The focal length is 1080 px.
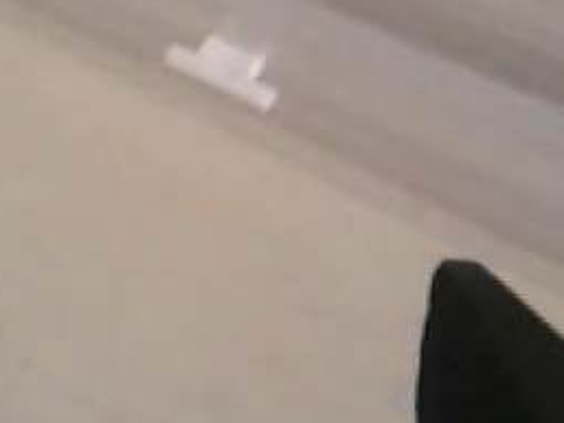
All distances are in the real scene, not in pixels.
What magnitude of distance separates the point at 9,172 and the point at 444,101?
119 millimetres

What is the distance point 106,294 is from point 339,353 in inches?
2.38

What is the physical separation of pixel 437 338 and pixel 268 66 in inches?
7.53

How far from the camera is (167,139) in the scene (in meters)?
0.299

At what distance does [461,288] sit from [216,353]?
168 millimetres

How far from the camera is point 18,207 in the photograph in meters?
0.292

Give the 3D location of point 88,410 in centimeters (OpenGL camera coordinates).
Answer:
(-4.7, -4.8, -26.9)

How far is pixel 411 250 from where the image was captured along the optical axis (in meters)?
0.283

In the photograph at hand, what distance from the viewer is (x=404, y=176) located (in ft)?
0.955

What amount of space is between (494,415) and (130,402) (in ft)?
0.599

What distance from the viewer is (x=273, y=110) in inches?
11.87

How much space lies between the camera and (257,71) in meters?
0.301

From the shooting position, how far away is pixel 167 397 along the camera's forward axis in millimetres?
270

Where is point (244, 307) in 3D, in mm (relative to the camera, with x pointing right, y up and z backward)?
(-10, -24, -278)

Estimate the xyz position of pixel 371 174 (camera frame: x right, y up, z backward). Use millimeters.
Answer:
(24, 10, -292)

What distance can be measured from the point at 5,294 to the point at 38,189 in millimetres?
30

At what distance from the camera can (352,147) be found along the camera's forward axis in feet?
0.968

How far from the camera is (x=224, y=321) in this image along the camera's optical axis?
0.909ft
